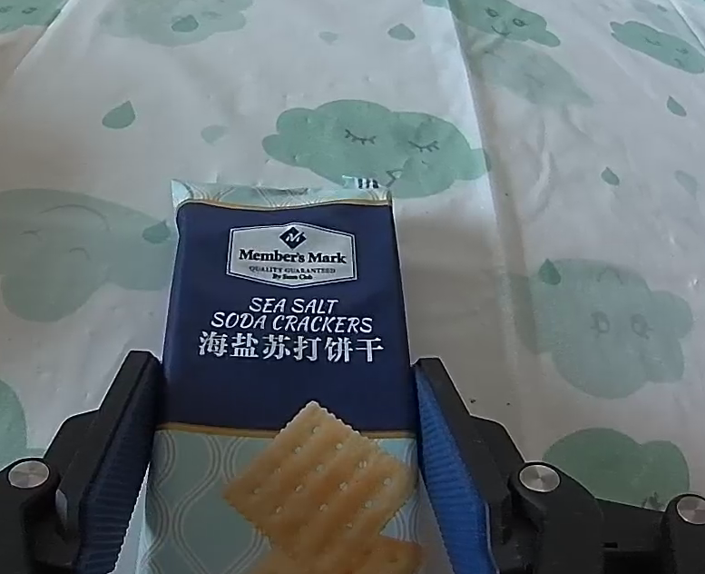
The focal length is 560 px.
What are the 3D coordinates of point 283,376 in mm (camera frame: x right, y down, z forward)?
(-13, 18, 109)

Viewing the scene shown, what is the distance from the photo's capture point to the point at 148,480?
9.8 centimetres

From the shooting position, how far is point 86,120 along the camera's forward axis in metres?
0.169

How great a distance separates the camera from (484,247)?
160mm

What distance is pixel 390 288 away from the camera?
12.0cm

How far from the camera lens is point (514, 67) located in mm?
215

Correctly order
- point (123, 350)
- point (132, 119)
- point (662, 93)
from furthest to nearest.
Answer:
point (662, 93) → point (132, 119) → point (123, 350)

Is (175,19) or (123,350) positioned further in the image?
(175,19)

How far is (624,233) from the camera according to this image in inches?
6.71

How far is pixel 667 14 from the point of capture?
0.281m

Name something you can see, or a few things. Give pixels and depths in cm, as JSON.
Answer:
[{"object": "cracker pack", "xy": [289, 381], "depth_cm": 10.9}, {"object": "counter", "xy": [643, 153], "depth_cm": 19.6}]

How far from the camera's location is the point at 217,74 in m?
0.190

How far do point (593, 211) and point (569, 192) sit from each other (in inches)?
0.41

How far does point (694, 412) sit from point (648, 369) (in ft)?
0.067

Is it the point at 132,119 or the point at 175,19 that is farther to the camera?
the point at 175,19

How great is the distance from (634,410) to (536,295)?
0.142ft

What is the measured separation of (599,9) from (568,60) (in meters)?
0.077

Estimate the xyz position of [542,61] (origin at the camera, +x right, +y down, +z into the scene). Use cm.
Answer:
(8.6, -9.5, 22.1)
